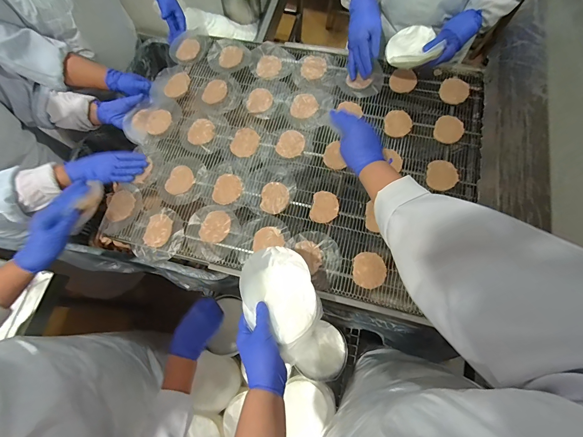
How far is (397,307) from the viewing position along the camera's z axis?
1.887 feet

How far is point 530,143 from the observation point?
1.553 feet

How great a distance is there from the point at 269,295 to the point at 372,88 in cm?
55.6

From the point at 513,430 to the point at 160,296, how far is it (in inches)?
59.70

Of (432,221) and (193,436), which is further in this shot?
(193,436)

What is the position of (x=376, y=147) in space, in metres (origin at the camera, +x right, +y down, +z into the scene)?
(0.157, -0.132, 0.560)

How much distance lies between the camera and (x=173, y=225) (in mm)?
666

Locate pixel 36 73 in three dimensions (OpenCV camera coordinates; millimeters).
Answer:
(-616, -349, 729)

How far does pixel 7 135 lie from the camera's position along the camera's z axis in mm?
745

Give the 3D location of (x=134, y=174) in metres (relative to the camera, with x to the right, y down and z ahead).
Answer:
(-0.369, -0.103, 0.708)

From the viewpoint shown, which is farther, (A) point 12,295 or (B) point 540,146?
(A) point 12,295

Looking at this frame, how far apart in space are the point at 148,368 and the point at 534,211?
0.856m

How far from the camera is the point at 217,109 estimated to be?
0.757 m

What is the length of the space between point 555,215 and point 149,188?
0.741 meters

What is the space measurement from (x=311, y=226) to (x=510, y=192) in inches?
13.94

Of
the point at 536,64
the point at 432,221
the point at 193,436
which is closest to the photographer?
the point at 432,221

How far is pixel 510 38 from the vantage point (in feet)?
2.024

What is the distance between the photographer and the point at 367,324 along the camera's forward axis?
0.741 metres

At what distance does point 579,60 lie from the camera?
43.9 centimetres

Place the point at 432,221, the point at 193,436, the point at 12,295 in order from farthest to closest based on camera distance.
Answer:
1. the point at 193,436
2. the point at 12,295
3. the point at 432,221

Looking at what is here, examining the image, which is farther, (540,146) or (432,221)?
(540,146)

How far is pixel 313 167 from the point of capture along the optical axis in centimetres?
69.0

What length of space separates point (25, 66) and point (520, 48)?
3.505 feet
